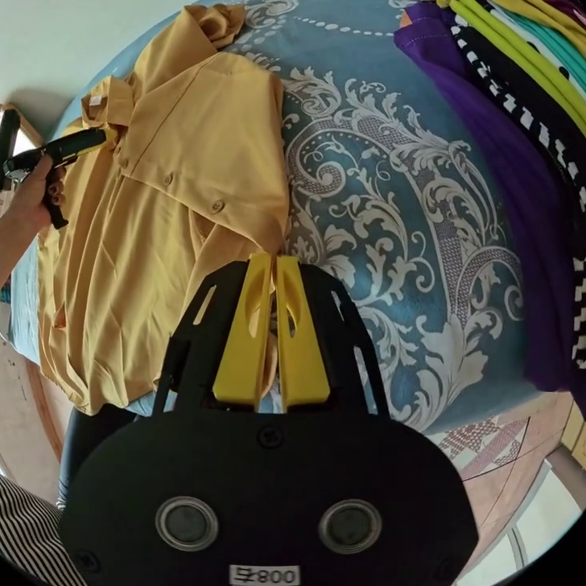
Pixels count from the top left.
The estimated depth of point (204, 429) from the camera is 0.048 m.
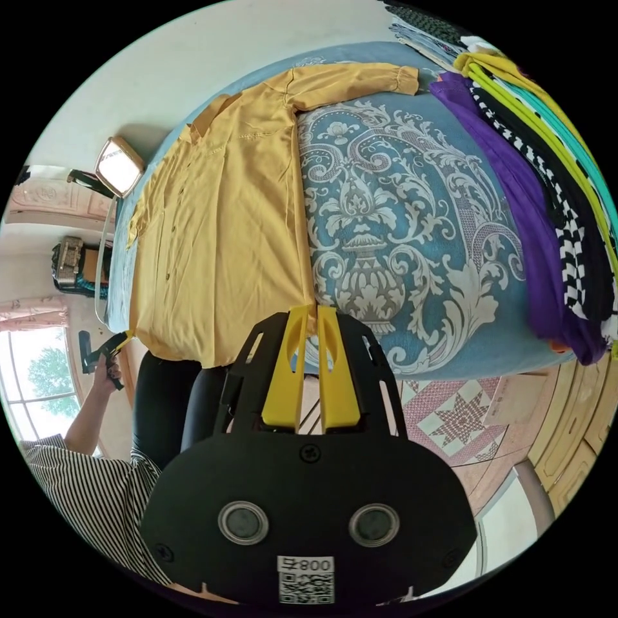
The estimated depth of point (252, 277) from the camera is 0.272 m.
